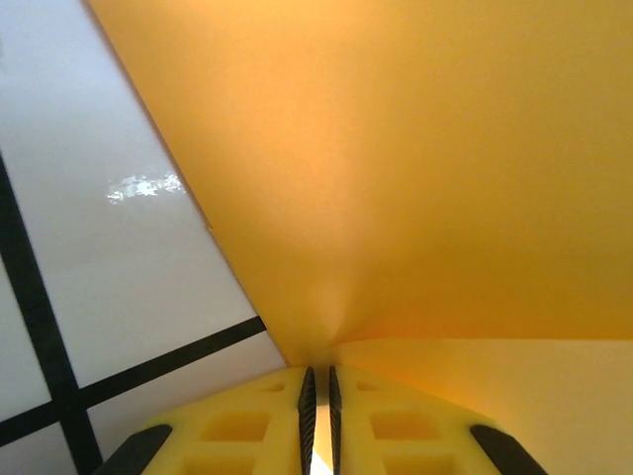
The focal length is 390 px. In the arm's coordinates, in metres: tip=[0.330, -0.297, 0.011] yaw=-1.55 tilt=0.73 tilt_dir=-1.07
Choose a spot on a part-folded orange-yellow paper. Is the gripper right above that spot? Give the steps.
Part-folded orange-yellow paper: at (406, 168)
Where the gripper would land: (319, 381)
Gap right in the image: about 0.014 m
Gap up in the image: about 0.050 m
Image right, in the arm's axes = (cos(yaw), sin(yaw)) = (cos(-1.55), sin(-1.55)) = (0.021, -1.000)
Image up, in the arm's axes = (-sin(yaw), cos(yaw)) = (1.000, 0.021)
Move = gap right * image right + gap up * image up = 0.014 * (0.021, -1.000) + 0.050 * (1.000, 0.021) = (0.050, -0.013) m
Target = tip + move = (0.330, -0.297) + (0.050, -0.013) = (0.380, -0.310) m
Length of the move = sqrt(0.050^2 + (-0.013)^2) = 0.052 m
Lined up (within 0.02 m)? 0.052 >= 0.02, so no
